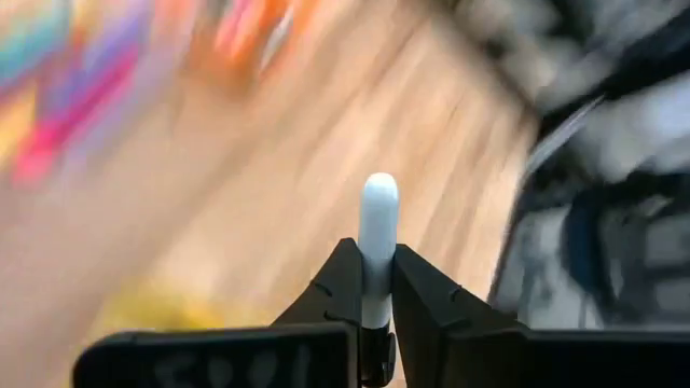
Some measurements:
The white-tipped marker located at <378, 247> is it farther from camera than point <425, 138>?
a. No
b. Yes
a. No
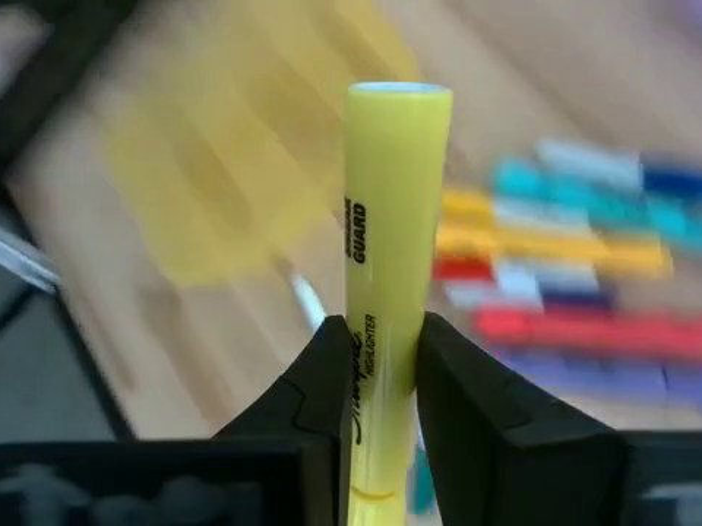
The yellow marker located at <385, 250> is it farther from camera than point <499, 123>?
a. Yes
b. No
b. No
